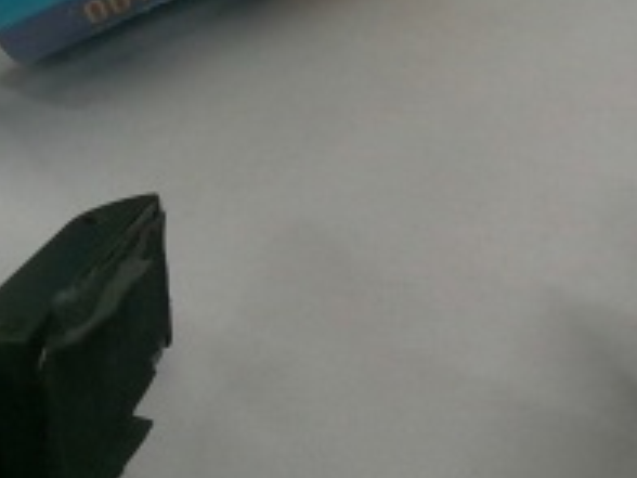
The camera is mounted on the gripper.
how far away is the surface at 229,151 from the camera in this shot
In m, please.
around 0.13 metres

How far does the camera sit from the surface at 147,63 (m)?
around 0.14 metres

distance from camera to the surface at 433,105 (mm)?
around 136 millimetres

